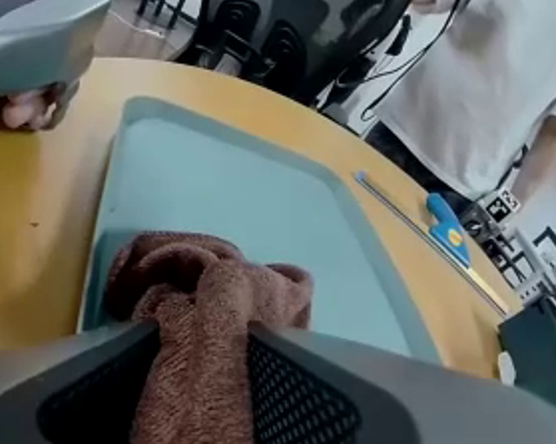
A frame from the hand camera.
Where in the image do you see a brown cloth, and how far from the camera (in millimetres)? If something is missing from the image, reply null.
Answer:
(208, 277), 110 millimeters
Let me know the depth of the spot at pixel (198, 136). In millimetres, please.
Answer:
It's roughly 248 millimeters from the lens.
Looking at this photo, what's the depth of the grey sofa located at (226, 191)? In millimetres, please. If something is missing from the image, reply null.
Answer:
null
